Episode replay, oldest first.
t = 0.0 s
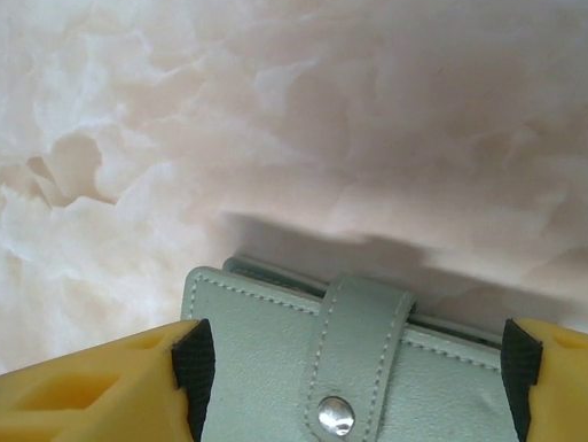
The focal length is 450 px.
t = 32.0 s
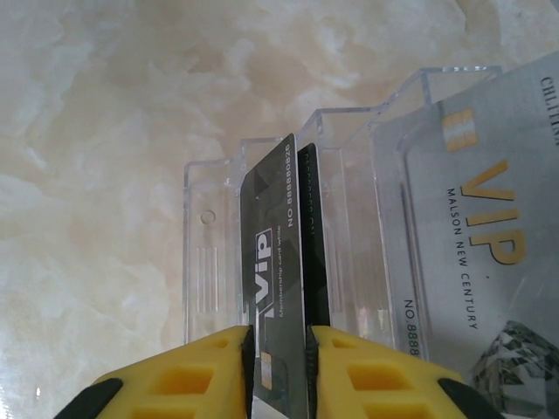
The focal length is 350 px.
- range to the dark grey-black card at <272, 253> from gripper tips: 1 inch
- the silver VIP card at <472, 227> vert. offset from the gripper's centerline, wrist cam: up by 1 inch
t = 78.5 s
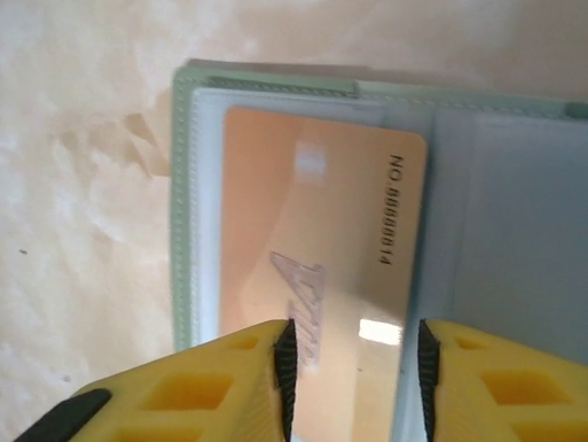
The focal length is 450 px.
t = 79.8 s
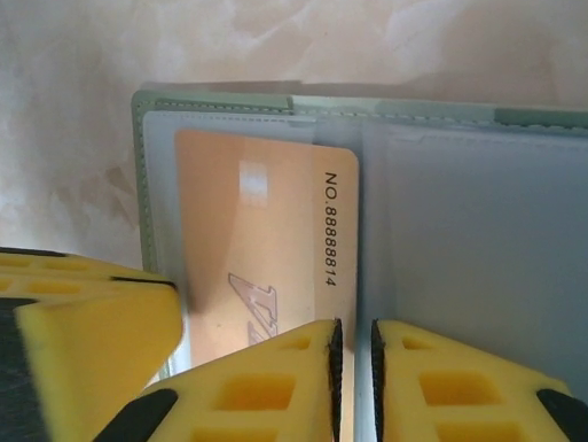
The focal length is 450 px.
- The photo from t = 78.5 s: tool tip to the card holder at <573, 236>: 2 inches
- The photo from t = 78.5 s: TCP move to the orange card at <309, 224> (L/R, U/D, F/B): left by 0 inches; up by 1 inch; forward by 1 inch
